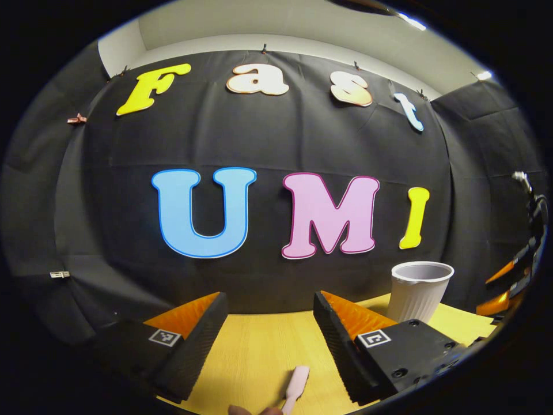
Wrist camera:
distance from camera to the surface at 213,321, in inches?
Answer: The depth is 3.8 in.
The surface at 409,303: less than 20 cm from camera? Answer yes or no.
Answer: No
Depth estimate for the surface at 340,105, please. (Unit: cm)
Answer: 50.4 cm or so.
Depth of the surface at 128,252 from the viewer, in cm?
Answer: 44.1 cm or so.
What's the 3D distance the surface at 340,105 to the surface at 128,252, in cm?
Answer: Just about 89.5 cm.
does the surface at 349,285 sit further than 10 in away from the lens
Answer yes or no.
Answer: Yes
